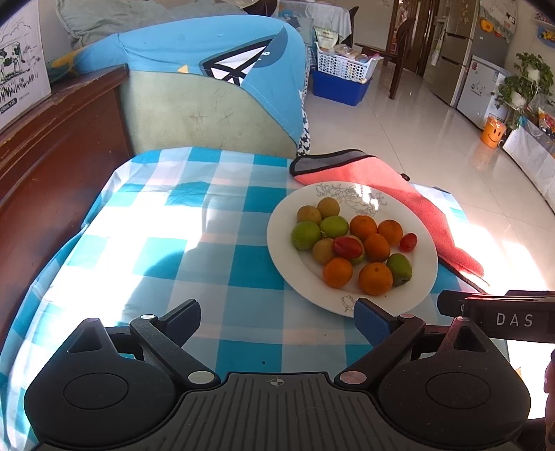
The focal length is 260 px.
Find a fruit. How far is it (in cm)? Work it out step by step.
Location: (350, 243)
Edges: (333, 242), (362, 253)
Span in pixels = √((362 - 333)² + (253 - 242)²) = 31 px
Real span ≈ 3.0 cm
Depth = focal length · real span / span in pixels = 260 · 3.0 / 31 = 25.2 cm
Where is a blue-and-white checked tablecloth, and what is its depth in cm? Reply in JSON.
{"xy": [194, 243], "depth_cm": 28.9}
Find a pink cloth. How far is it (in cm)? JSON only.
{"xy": [409, 187], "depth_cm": 34.6}
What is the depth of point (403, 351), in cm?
7.0
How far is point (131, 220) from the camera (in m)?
0.31
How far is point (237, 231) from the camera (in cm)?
30.7
